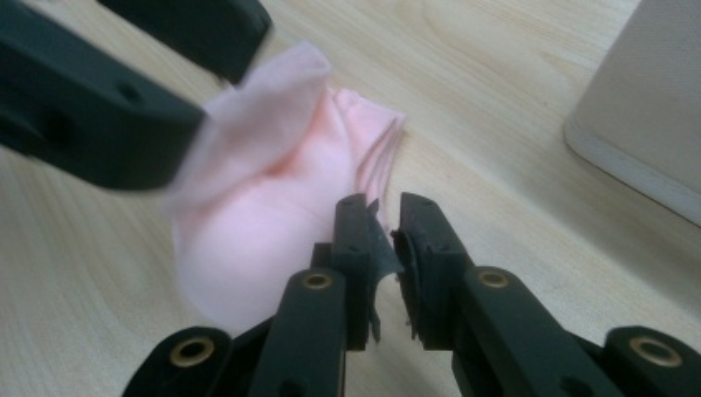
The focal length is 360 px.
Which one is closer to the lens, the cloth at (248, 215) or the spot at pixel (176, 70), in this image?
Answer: The cloth at (248, 215).
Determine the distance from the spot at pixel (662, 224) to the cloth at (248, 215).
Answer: 14.9 cm.
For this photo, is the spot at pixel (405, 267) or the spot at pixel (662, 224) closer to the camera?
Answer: The spot at pixel (405, 267).
